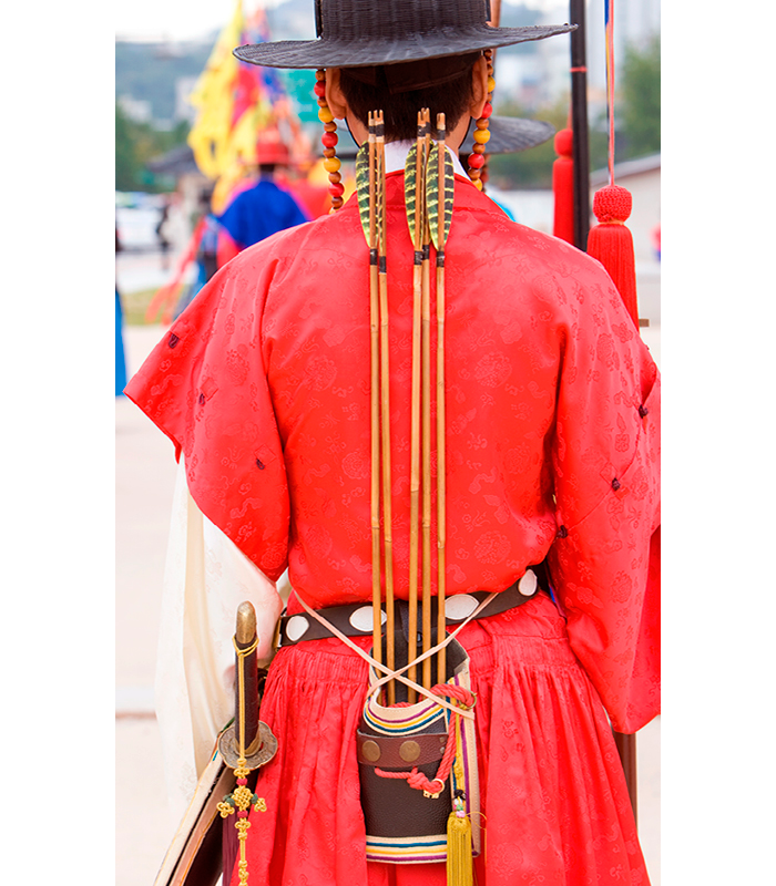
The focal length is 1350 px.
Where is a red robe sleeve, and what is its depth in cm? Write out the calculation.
Location: (609, 505)
Edge pixels: (599, 276), (622, 731)
Size in the image = sqrt((622 - 599)**2 + (731 - 276)**2) = 456 px
Physical size ~ 57.5 cm
Depth = focal length * physical size / size in the image = 1350 * 57.5 / 456 = 170.2 cm
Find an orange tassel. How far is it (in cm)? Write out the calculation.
Location: (615, 243)
Edge pixels: (605, 187), (636, 328)
Size in the image = sqrt((636 - 605)**2 + (328 - 187)**2) = 144 px
Physical size ~ 20.9 cm
Depth = focal length * physical size / size in the image = 1350 * 20.9 / 144 = 195.9 cm
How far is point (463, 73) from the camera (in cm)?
165.4
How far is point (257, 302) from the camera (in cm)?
164.6
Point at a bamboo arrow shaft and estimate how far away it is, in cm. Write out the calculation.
Location: (384, 399)
Edge pixels: (379, 111), (392, 700)
Size in the image = sqrt((392 - 379)**2 + (700 - 111)**2) = 589 px
Physical size ~ 70.8 cm
Depth = focal length * physical size / size in the image = 1350 * 70.8 / 589 = 162.3 cm
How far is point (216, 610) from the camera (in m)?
1.752
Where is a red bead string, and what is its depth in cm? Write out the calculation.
Location: (482, 131)
Edge pixels: (477, 187), (492, 50)
Size in the image = sqrt((492 - 477)**2 + (187 - 50)**2) = 138 px
Physical size ~ 17.9 cm
Depth = focal length * physical size / size in the image = 1350 * 17.9 / 138 = 175.1 cm
